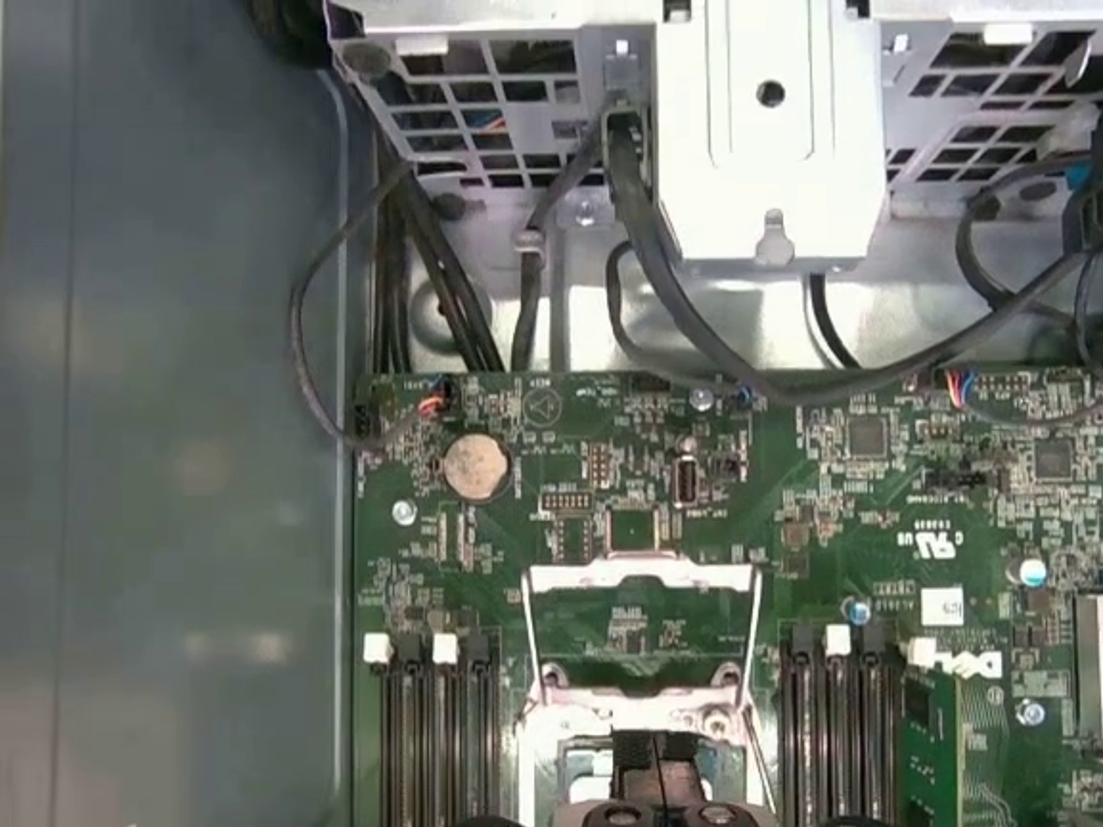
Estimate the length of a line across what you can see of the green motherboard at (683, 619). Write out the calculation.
Physical size ≈ 22.6 cm
Edge pixels: (357, 614), (1086, 627)
Size in pixels = √((1086 − 357)² + (627 − 614)²) = 729 px
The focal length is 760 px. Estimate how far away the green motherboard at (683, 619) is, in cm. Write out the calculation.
Distance = focal length × physical size ÷ size in pixels = 760 × 22.6 ÷ 729 = 23.6 cm
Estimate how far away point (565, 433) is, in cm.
24.1
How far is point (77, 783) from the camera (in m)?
0.120
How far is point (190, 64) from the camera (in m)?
0.154
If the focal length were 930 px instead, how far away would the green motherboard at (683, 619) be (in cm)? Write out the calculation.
Distance = focal length × physical size ÷ size in pixels = 930 × 22.6 ÷ 729 = 28.8 cm
